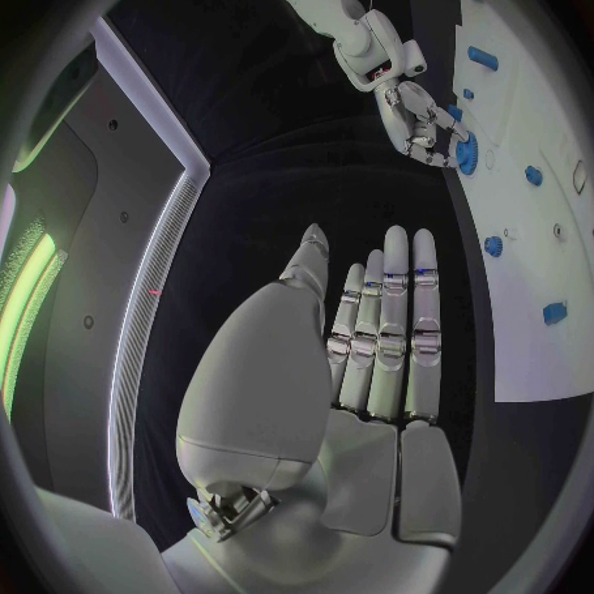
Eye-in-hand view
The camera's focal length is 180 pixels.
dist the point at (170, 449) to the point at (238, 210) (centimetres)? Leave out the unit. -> 117.5
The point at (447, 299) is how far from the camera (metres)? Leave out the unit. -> 0.436
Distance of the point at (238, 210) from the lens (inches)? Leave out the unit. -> 40.0
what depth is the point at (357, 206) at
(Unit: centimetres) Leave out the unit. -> 68.3
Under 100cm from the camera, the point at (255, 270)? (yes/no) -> yes
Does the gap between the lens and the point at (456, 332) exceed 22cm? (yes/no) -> yes
